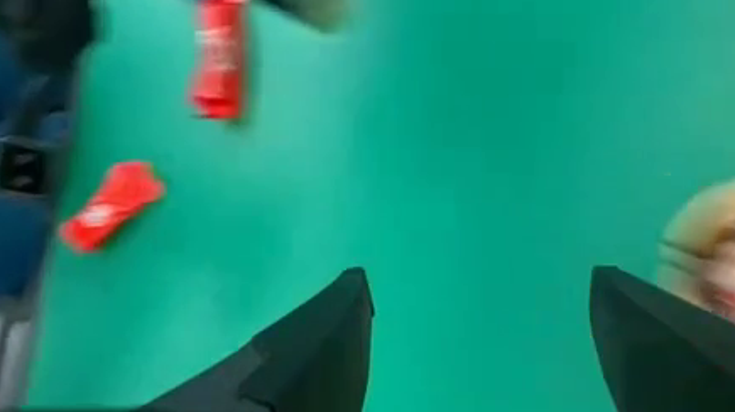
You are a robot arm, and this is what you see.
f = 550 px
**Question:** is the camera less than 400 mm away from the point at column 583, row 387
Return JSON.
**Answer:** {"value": true}

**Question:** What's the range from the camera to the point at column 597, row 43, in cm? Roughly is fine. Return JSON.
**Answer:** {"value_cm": 25}

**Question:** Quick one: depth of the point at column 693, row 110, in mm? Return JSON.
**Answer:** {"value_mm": 226}

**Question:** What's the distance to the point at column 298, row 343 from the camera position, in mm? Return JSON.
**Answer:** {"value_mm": 74}

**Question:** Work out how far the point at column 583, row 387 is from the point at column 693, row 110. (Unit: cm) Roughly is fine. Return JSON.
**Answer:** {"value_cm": 13}

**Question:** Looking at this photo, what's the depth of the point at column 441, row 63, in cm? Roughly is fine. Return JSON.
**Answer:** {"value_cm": 30}

